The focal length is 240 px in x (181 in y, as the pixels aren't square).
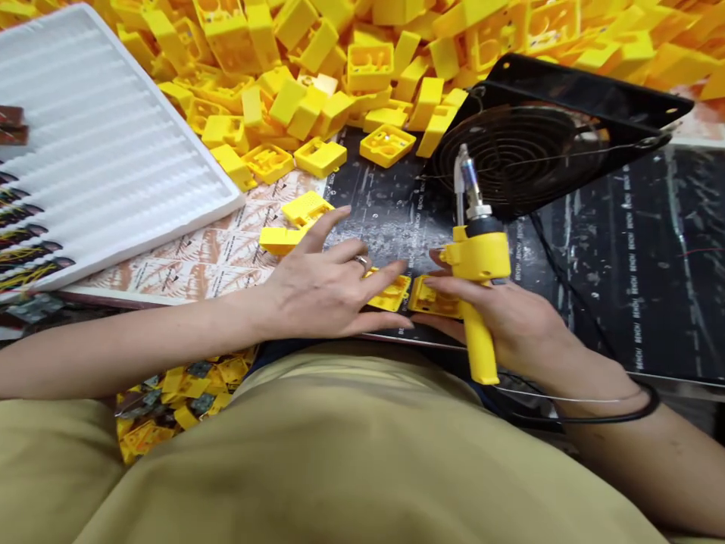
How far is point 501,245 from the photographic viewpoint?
16.2 centimetres

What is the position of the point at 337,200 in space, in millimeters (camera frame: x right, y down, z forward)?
(-29, -106, 268)

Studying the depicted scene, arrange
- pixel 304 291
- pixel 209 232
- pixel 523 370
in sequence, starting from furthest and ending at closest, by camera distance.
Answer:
1. pixel 209 232
2. pixel 523 370
3. pixel 304 291

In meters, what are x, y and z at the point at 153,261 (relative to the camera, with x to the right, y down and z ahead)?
(-0.230, -0.015, 0.232)

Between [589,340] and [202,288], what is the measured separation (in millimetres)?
378

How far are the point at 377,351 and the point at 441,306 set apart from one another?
0.493ft

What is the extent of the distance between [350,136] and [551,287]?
30.9 cm

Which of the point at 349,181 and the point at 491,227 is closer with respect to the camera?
the point at 491,227

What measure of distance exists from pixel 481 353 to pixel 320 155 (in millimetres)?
288

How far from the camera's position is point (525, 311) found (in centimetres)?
18.0

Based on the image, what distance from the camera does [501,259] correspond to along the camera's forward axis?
0.162m

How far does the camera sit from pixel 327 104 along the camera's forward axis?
0.783ft

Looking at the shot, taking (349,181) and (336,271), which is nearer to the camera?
(336,271)

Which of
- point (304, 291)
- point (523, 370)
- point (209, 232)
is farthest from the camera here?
point (209, 232)

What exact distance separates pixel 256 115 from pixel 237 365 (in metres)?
0.498

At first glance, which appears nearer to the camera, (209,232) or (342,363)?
(209,232)

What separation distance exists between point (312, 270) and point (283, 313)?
45 mm

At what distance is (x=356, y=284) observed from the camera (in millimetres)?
170

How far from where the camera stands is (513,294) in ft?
0.637

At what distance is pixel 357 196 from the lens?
272mm

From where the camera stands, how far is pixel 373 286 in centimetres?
17.8

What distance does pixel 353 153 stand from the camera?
0.947 feet

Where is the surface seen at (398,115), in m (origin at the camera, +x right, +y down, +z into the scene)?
(0.038, -0.230, 0.278)
